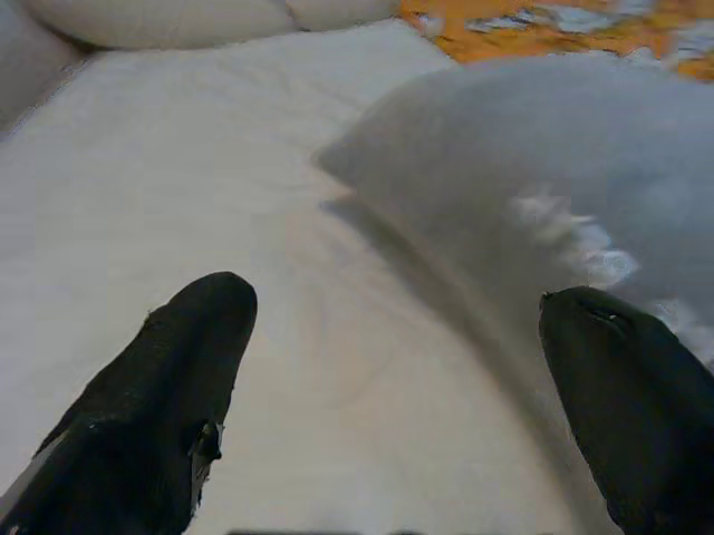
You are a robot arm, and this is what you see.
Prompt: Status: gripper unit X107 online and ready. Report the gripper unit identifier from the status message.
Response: X107

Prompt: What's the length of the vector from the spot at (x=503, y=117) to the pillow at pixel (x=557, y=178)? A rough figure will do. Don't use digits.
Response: Sixty-one millimetres.

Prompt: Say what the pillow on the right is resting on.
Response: The pillow is resting on a pale, fabric-covered surface.

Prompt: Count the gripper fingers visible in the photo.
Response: Two

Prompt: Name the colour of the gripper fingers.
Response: Black

